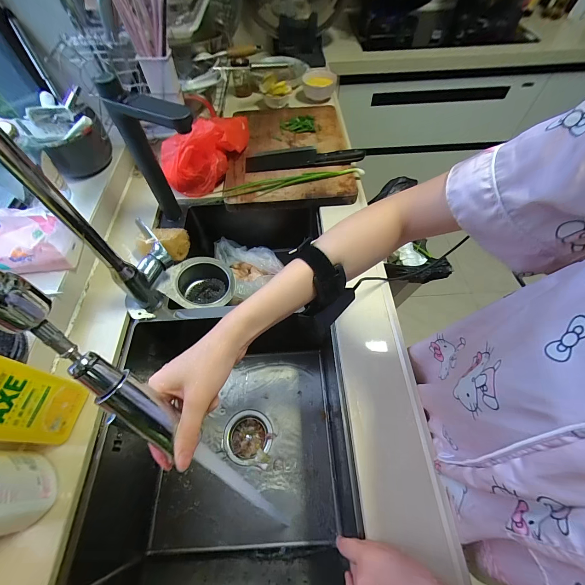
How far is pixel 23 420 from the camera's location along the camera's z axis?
346mm

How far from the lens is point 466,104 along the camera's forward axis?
1333 mm

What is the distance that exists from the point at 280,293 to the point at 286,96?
86.0 cm

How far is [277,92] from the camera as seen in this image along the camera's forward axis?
2.812 feet

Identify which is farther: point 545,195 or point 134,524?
point 134,524

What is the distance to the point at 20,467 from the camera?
13.89 inches

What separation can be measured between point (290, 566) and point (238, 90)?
1.229 meters

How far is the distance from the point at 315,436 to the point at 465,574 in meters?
0.326

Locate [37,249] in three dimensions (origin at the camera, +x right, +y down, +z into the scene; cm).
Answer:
(-43.0, -7.2, 46.9)

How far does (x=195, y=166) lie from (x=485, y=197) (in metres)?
0.617

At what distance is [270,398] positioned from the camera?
2.124ft

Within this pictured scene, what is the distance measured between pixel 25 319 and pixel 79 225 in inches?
9.56

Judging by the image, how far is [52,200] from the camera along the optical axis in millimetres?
331

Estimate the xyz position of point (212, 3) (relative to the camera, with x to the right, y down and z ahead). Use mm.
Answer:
(-253, -911, 875)

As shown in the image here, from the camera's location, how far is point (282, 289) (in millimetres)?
273

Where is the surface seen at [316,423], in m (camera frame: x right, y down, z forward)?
(0.053, 0.292, 0.619)

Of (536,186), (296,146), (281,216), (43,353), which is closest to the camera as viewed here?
(536,186)

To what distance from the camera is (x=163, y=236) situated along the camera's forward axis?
54.4 cm

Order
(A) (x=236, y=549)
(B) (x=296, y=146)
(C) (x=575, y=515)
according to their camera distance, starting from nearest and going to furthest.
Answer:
(C) (x=575, y=515) < (A) (x=236, y=549) < (B) (x=296, y=146)

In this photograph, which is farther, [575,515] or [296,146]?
[296,146]

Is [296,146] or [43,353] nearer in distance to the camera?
[43,353]

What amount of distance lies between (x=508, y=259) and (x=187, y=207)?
26.16 inches

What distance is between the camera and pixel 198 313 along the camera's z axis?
539 mm
